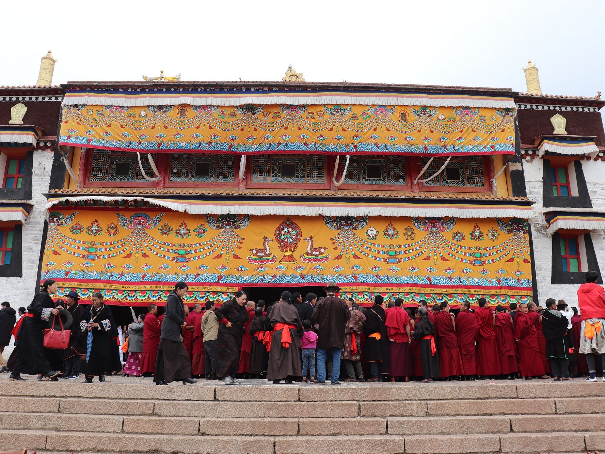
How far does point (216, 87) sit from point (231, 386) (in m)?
7.75

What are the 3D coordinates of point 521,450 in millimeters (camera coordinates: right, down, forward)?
(2197, 2242, 5237)

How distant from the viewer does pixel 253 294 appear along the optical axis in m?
12.8

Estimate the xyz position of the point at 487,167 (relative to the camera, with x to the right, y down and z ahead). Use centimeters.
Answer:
(439, -142, 1243)

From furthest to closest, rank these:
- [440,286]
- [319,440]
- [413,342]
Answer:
[440,286], [413,342], [319,440]

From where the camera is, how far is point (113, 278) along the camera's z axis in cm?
1099

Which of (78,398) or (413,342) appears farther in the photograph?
(413,342)

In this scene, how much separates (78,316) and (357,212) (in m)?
6.04

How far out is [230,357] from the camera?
307 inches

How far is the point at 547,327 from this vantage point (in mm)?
7942

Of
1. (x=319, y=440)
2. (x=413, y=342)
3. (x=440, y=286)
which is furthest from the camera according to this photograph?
(x=440, y=286)

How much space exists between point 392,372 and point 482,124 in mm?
6373

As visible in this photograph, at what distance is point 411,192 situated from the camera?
1205cm

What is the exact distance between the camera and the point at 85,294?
35.7ft

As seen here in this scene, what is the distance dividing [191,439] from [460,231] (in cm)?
819

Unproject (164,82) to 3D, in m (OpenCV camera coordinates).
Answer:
(-3.10, -3.26, 11.71)

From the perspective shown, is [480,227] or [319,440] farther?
[480,227]

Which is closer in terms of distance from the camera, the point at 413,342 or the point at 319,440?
the point at 319,440

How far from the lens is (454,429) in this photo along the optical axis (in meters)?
5.47

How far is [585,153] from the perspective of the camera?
1229 centimetres

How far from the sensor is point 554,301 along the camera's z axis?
7.92 m

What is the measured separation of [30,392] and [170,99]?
7.39m

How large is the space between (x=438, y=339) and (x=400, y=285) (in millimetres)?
2501
